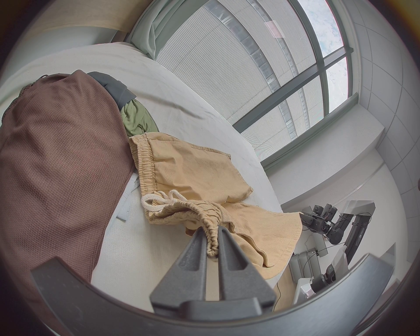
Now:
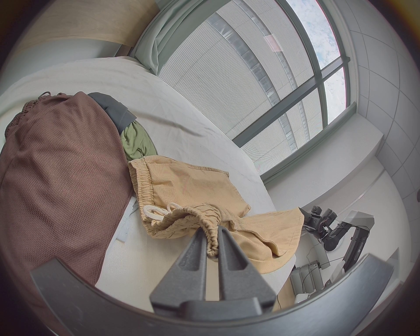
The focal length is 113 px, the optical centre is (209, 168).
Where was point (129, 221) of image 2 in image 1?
[130, 197]
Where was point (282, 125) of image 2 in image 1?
[282, 113]
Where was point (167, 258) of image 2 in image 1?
[171, 238]
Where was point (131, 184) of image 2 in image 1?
[132, 160]
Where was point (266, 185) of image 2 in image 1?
[266, 171]
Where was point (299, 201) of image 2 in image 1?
[299, 188]
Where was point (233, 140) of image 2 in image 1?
[233, 125]
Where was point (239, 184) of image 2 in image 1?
[241, 168]
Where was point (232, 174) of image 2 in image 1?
[233, 156]
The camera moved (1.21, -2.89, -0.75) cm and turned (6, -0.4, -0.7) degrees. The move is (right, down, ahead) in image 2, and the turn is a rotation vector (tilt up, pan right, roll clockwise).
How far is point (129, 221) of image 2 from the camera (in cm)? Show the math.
Match in image 1: (130, 197)
Lens distortion: too large to triangulate
Depth by eye ≈ 16.4 cm
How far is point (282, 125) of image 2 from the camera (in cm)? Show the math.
Match in image 1: (282, 113)
Lens distortion: too large to triangulate
Depth by eye ≈ 135.4 cm
